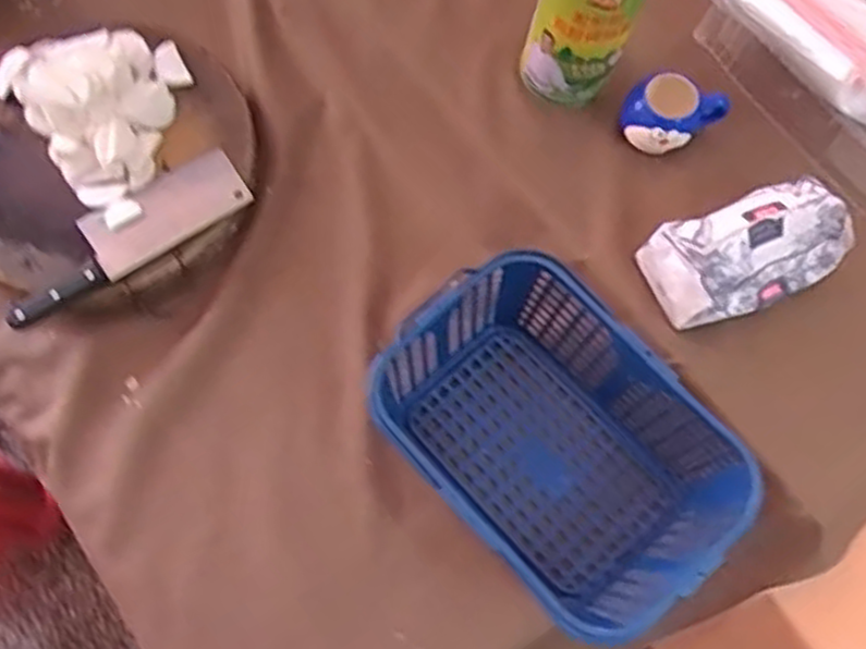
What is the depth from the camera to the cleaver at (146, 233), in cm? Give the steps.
Edge pixels: (5, 318), (251, 190)
Real size across the line of sight ≈ 30.2 cm
Size in the image = √((251 - 5)² + (318 - 190)²) = 277 px
Focal length ≈ 810 px
Distance = focal length · real size / size in the image = 810 · 30.2 / 277 = 88.3 cm
